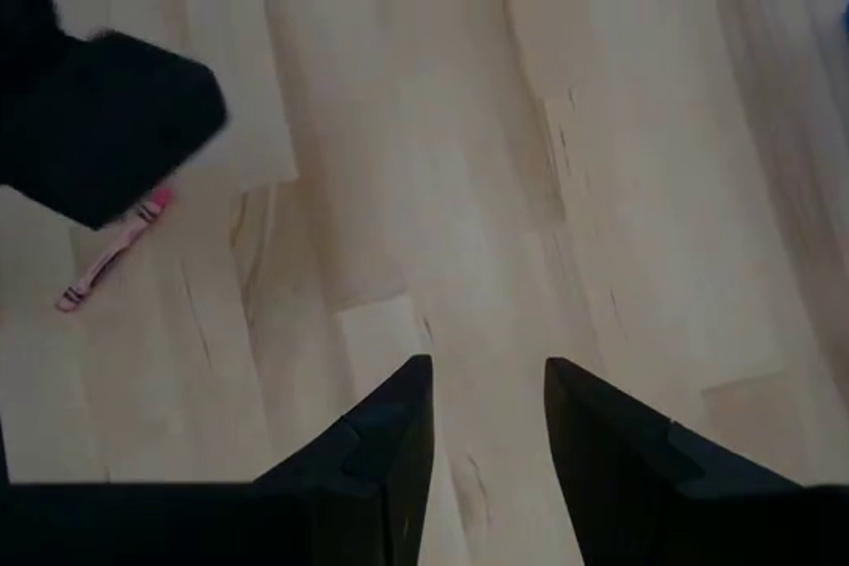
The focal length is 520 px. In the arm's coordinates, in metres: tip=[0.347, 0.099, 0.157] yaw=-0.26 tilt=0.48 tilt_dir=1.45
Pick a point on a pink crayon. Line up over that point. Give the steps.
Pink crayon: at (143, 220)
Going straight down, the gripper lands at: (487, 356)
Gap right in the image ~ -0.196 m
Gap up in the image ~ 0.076 m
Image right, in the arm's axes = (cos(yaw), sin(yaw)) = (cos(-0.26), sin(-0.26)) = (0.966, -0.257)
Image up, in the arm's axes = (-sin(yaw), cos(yaw)) = (0.257, 0.966)
Move = gap right * image right + gap up * image up = -0.196 * (0.966, -0.257) + 0.076 * (0.257, 0.966) = (-0.170, 0.124) m
Target = tip + move = (0.347, 0.099) + (-0.170, 0.124) = (0.177, 0.223) m
Distance to move = sqrt((-0.170)**2 + 0.124**2) = 0.210 m
Lined up already (within 0.02 m)? 0.210 >= 0.02, so no
